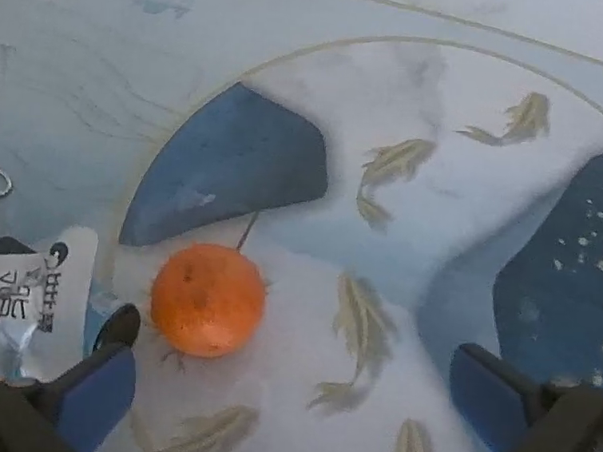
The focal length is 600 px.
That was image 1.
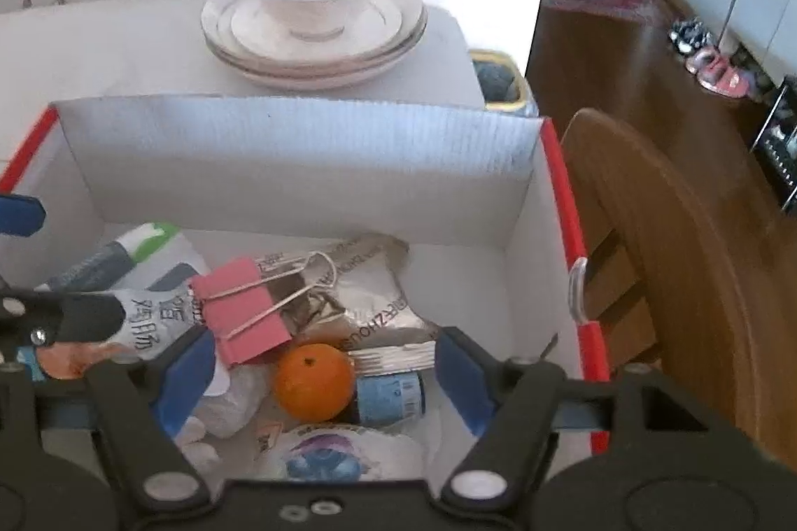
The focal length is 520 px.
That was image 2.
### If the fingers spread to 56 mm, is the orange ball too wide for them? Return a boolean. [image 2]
false

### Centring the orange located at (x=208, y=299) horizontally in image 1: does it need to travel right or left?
right

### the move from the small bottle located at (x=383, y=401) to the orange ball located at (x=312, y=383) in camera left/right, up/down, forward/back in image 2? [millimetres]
32 to the left, 14 up, 14 back

